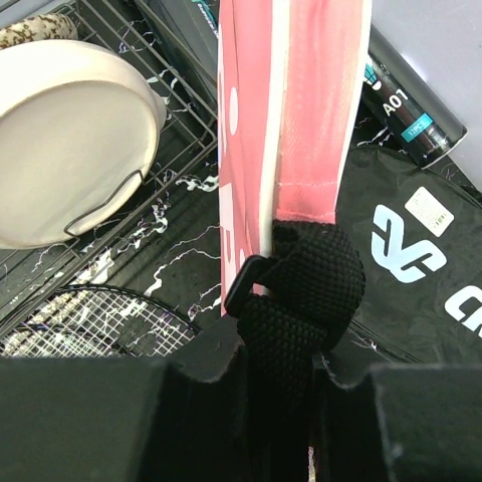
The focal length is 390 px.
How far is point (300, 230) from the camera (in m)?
0.091
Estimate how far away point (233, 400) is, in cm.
7.5
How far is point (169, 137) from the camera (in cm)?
43.2
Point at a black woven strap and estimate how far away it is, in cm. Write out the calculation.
Position in the image: (312, 276)
Endpoints: (252, 366), (338, 228)
Span in the image = sqrt((338 - 252)^2 + (366 - 228)^2) = 163 px
Actual span ≈ 3.7 cm
Depth = focal length * actual span / span in the image = 390 * 3.7 / 163 = 8.9 cm
